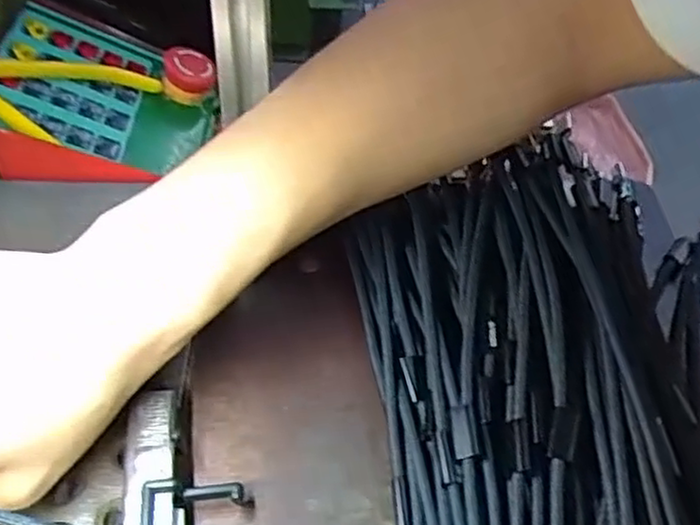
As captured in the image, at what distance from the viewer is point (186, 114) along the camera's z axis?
1.704 feet

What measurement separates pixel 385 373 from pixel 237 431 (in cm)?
6.1

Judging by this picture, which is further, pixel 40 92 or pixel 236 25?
pixel 40 92

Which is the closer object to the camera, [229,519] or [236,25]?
[229,519]

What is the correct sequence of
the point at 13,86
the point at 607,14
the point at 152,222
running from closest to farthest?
the point at 152,222, the point at 607,14, the point at 13,86

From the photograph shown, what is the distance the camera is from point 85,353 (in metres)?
0.229

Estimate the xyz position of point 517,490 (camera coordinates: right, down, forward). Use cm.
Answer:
(5.4, 7.4, 23.2)

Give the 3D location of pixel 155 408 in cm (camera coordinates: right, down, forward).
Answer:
(-7.0, 5.2, 25.6)

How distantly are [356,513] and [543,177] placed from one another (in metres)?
0.170

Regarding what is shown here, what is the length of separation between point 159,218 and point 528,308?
0.144 m

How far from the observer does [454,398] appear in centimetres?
25.3

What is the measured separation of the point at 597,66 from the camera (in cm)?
28.1

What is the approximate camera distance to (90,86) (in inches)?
18.78

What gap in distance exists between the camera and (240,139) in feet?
0.854

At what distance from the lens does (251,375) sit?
0.955 ft

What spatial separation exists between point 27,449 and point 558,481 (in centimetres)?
16.6

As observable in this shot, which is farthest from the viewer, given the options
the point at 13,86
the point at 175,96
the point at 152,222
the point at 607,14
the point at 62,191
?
the point at 175,96

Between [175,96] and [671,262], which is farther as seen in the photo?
[175,96]

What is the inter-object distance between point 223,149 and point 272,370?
0.304 feet

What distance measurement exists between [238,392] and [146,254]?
0.240 ft

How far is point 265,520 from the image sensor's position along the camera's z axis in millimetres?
250

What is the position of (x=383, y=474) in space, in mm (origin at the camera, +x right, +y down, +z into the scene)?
(12, 78, 263)

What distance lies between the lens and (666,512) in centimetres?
23.8
